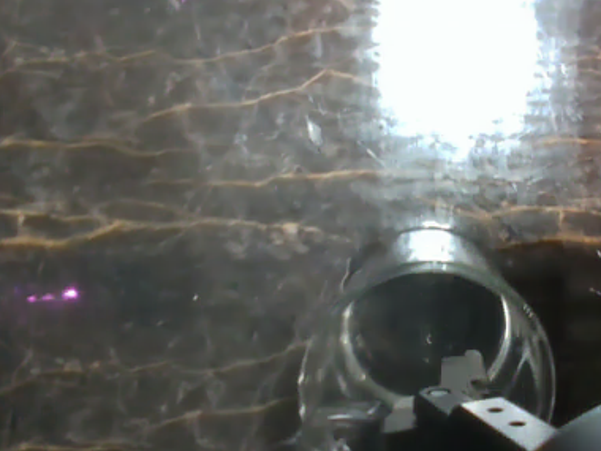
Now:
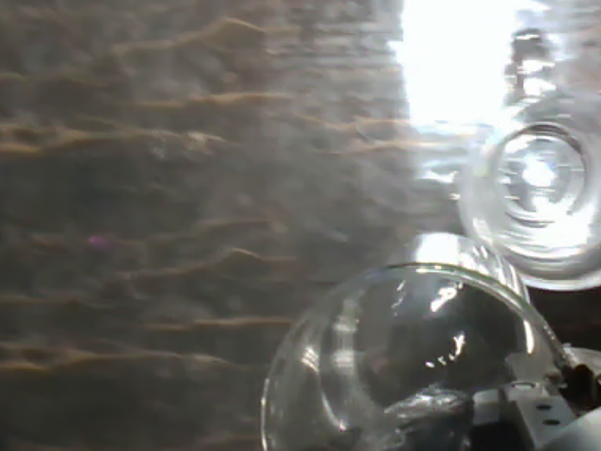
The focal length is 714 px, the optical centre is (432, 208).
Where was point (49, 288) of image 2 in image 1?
[79, 431]
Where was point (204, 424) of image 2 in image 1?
out of view
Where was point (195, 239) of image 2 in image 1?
[281, 364]
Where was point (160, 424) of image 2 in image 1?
out of view
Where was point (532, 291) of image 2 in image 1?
out of view
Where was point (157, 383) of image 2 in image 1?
out of view
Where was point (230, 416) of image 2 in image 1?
out of view
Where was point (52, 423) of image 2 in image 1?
out of view
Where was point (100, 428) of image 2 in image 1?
out of view
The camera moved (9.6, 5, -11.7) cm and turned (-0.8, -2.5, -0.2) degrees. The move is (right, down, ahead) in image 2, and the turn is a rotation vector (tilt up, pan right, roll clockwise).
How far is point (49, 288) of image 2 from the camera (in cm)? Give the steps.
Match in image 1: (79, 431)
Lens distortion: small
Without the rotation = (79, 431) rotated by (0.8, 2.5, 0.2) degrees = (118, 415)
Parallax in y = 415 - 288 = 127 px
Pixels from centre = 415 - 208 = 207 px
Depth = (focal length × move down - pixels from centre × move ahead) / parallax = (714 × 5 - 207 × (-11.7)) / 127 = (3570 - (-2421.9)) / 127 = 5991.9 / 127 = 47.2 cm
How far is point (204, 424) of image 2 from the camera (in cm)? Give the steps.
Match in image 1: out of view, so can't triangulate
Depth by eye ≈ 48.1 cm
